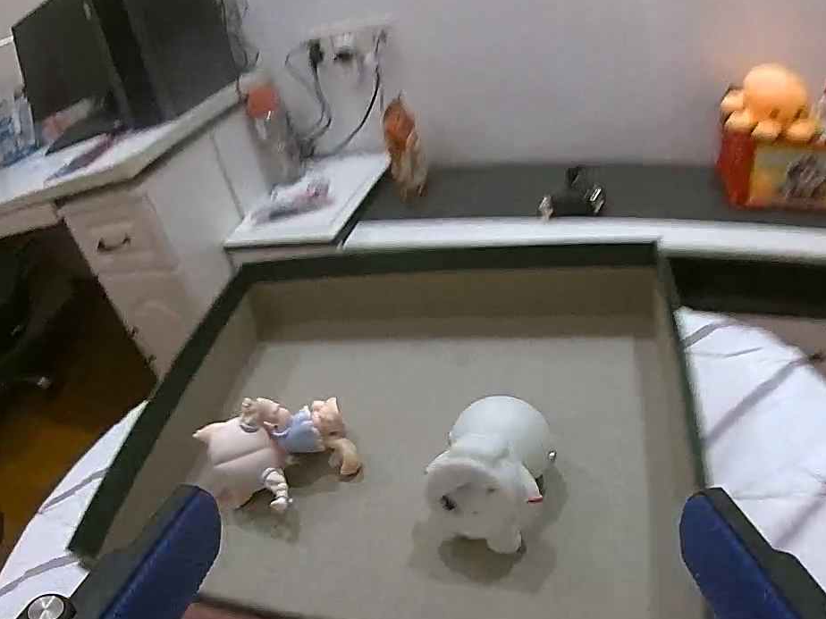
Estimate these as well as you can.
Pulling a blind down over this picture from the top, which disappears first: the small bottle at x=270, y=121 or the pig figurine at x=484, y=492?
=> the small bottle
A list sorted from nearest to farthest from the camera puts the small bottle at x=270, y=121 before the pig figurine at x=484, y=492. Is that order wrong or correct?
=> wrong
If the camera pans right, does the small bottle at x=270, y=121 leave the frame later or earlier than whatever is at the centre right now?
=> earlier
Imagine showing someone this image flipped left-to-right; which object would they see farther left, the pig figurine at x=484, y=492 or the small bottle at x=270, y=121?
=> the pig figurine
